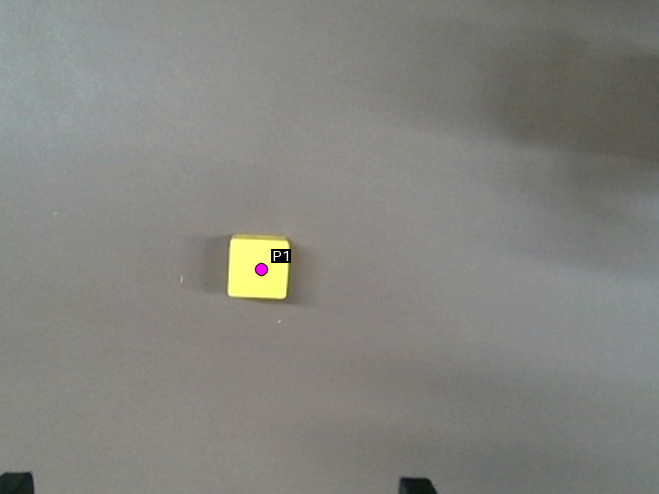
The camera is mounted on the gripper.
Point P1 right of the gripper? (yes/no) Yes
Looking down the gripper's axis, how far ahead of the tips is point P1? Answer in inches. Point P1: 14.3 inches.
